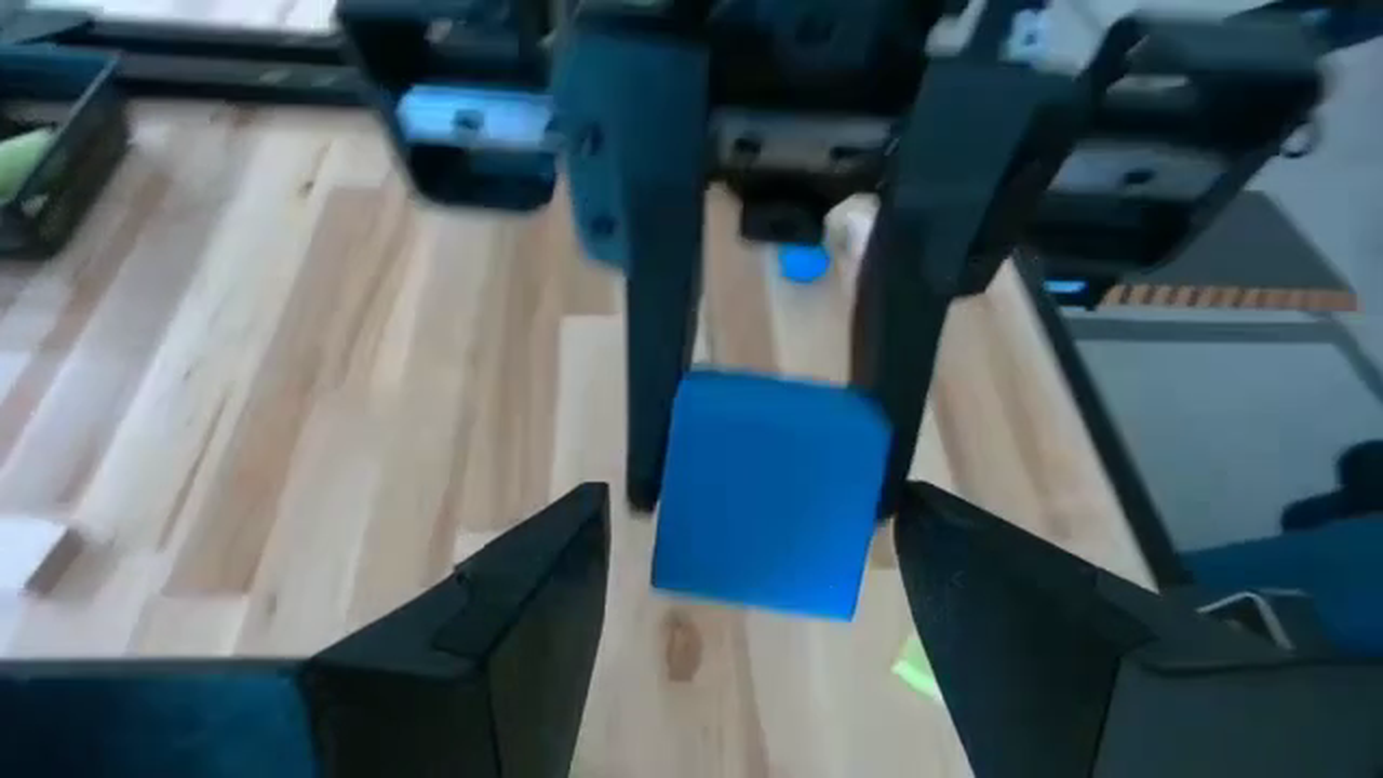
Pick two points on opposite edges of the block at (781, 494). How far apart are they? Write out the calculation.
Physical size: about 3.3 cm
Edge pixels: (663, 477), (875, 508)
Size in the image = sqrt((875 - 663)^2 + (508 - 477)^2) = 214 px
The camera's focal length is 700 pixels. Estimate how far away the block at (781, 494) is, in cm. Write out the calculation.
Distance from the camera = focal length * physical size / size in the image = 700 * 3.3 / 214 = 10.8 cm
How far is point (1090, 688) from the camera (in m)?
0.06
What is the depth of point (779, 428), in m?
0.11
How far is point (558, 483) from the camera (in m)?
0.36
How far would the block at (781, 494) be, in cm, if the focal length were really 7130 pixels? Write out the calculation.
Distance from the camera = focal length * physical size / size in the image = 7130 * 3.3 / 214 = 109.9 cm
